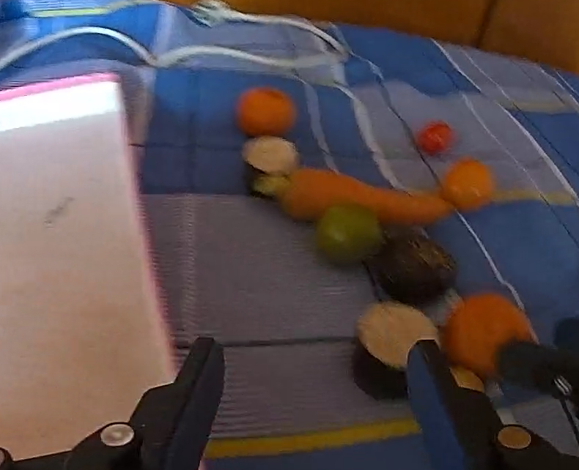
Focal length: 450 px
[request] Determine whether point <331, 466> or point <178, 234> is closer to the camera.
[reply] point <331, 466>
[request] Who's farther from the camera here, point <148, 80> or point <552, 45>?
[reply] point <552, 45>
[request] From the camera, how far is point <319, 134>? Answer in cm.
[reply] 33.0
